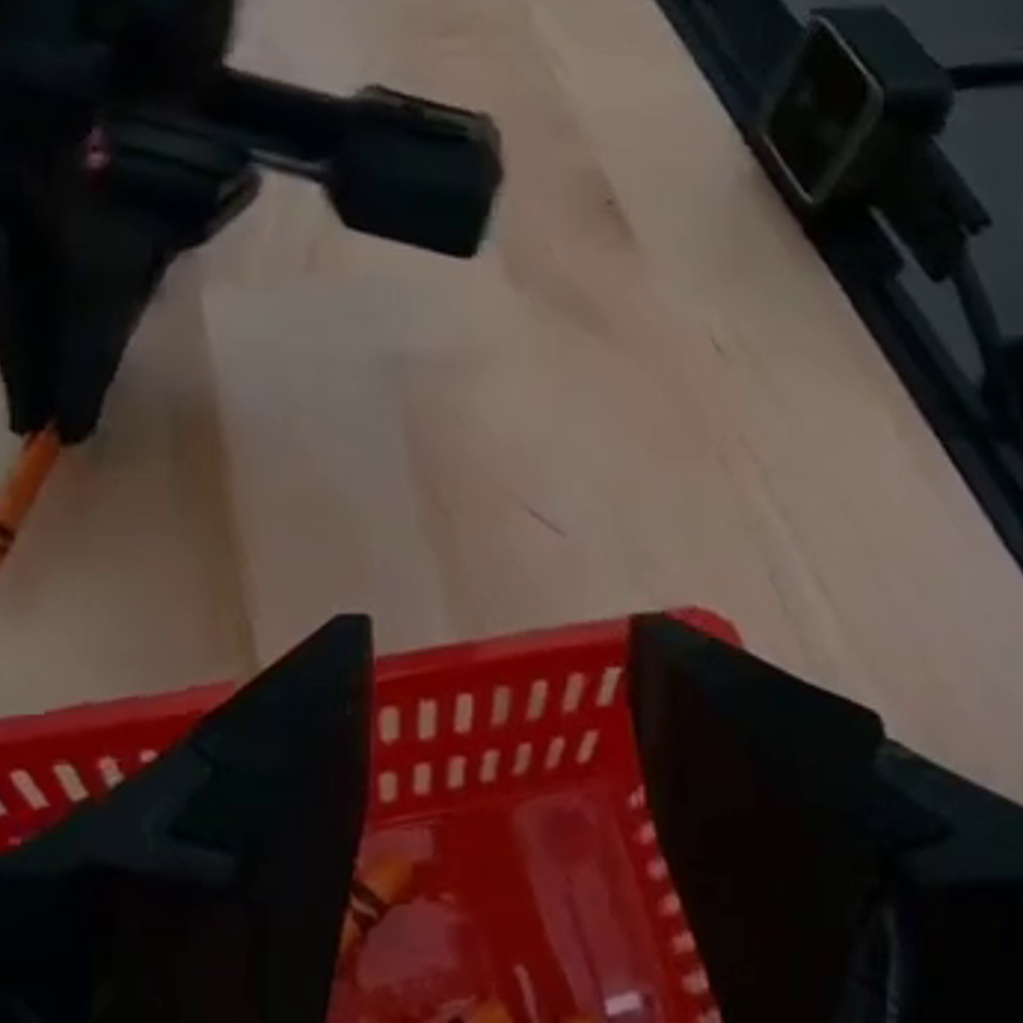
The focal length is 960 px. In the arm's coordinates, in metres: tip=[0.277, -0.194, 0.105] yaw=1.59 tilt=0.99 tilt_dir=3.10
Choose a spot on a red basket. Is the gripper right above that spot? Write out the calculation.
Red basket: at (538, 923)
Where the gripper would land: (438, 908)
Error right in the image ≈ 0.020 m
Error up in the image ≈ -0.002 m
Image right, in the arm's axes = (cos(yaw), sin(yaw)) = (cos(1.59), sin(1.59)) = (-0.019, 1.000)
Image up, in the arm's axes = (-sin(yaw), cos(yaw)) = (-1.000, -0.019)
Move = error right × image right + error up × image up = 0.020 × (-0.019, 1.000) + (-0.002) × (-1.000, -0.019) = (0.002, 0.020) m
Goal = tip + move = (0.277, -0.194) + (0.002, 0.020) = (0.279, -0.174) m
Distance to move = √(0.002² + 0.020²) = 0.02010 m
Lined up (within 0.02 m)? 0.02010 ≥ 0.02, so no
